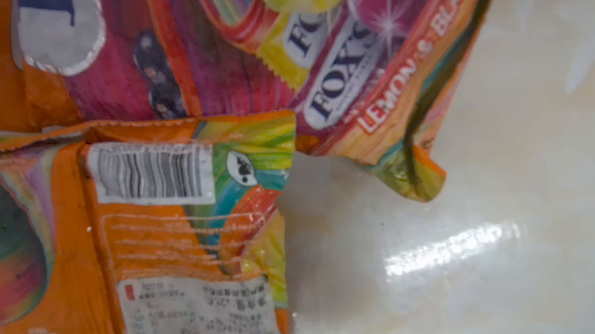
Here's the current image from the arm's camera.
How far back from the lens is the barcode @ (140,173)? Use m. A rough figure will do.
0.09 metres
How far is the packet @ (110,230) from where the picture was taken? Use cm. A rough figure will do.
10 centimetres
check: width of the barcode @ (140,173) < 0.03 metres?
yes
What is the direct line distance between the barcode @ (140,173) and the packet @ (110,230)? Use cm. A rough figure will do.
2 centimetres
